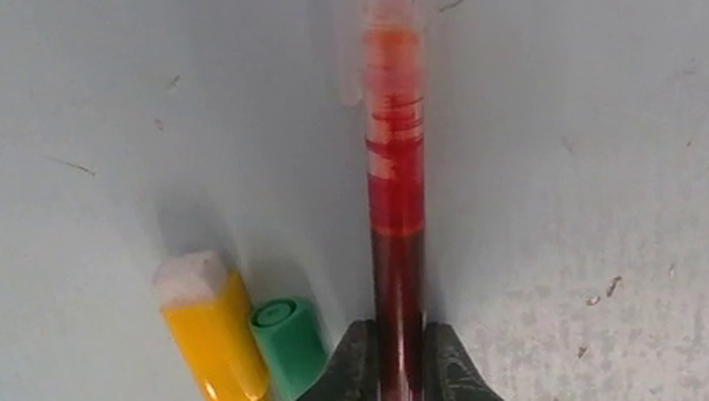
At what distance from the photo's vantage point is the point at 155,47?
0.13 m

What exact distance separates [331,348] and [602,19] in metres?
0.08

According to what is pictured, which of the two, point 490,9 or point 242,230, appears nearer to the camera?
point 490,9

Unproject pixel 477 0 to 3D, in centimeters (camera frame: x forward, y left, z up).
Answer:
(11.8, -2.0, 3.1)

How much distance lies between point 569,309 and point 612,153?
0.03 meters

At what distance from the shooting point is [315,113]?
0.428 ft

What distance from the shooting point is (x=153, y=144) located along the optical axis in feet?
0.45

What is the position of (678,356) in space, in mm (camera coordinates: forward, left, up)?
(144, -65, -31)

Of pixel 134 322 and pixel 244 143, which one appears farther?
pixel 134 322

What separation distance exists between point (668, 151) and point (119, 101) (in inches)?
3.76

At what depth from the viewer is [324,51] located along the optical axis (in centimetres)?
12.5

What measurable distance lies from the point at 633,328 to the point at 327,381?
6.9 cm

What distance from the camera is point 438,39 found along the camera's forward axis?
0.12 m

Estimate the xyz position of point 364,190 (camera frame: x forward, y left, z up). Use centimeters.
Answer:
(13.6, -0.2, 0.2)

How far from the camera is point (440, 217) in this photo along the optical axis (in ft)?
0.45

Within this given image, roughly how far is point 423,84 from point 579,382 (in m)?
0.07

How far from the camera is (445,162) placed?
132 millimetres

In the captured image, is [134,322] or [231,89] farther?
[134,322]

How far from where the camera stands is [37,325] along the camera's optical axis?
16.0 centimetres

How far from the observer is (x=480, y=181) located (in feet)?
0.43

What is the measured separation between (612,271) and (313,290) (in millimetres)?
58
